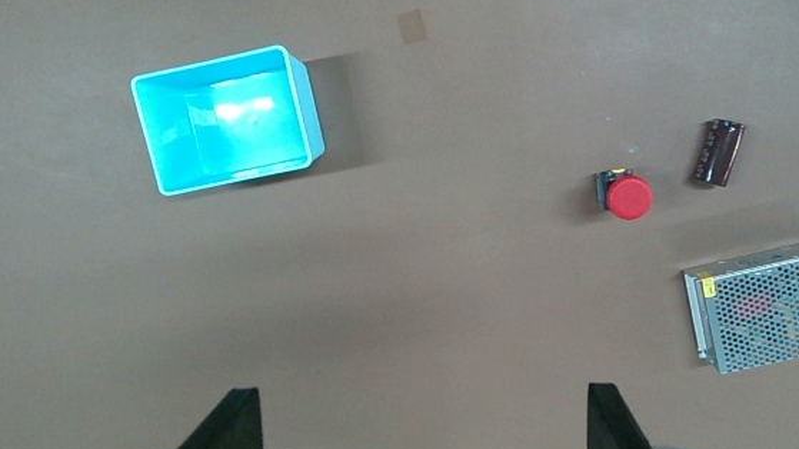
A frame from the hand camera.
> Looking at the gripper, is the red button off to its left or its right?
right
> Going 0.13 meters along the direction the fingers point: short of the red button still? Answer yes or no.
yes
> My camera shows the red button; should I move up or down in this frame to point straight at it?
up
